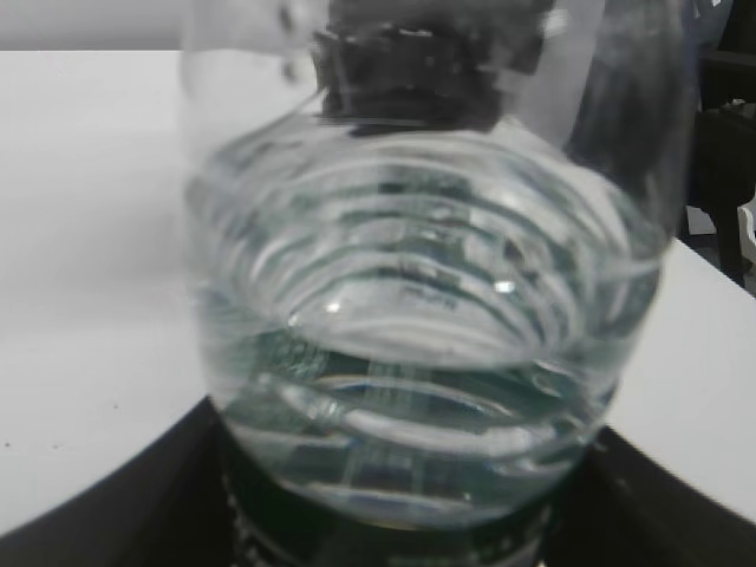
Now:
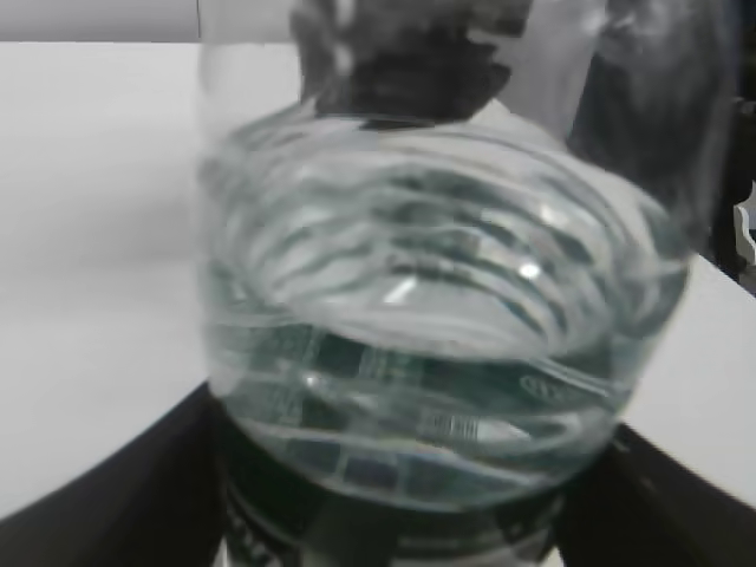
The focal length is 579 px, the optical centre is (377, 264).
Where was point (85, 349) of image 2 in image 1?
[92, 355]
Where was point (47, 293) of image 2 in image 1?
[54, 300]
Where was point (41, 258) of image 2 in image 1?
[47, 265]
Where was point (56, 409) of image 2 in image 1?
[63, 416]
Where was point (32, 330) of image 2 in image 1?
[39, 337]
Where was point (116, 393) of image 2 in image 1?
[123, 400]
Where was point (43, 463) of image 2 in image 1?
[51, 470]
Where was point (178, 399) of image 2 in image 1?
[185, 405]
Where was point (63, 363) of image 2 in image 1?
[70, 370]
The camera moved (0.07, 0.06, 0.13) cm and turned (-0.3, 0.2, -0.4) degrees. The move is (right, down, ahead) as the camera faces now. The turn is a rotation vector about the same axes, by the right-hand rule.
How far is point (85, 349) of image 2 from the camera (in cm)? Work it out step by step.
Same point in image 1: (92, 355)
Lens distortion: small
Without the rotation = (92, 355) rotated by (0.3, -0.2, 0.4) degrees = (89, 350)
Disparity in x = 89 - 85 = 4 px, too small to triangulate
Depth ≈ 18.3 cm
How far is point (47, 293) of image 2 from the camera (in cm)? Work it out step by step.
Same point in image 1: (54, 300)
Lens distortion: small
Without the rotation = (54, 300) rotated by (0.3, -0.2, 0.4) degrees = (51, 295)
Disparity in x = 51 - 47 = 4 px, too small to triangulate
Depth ≈ 20.4 cm
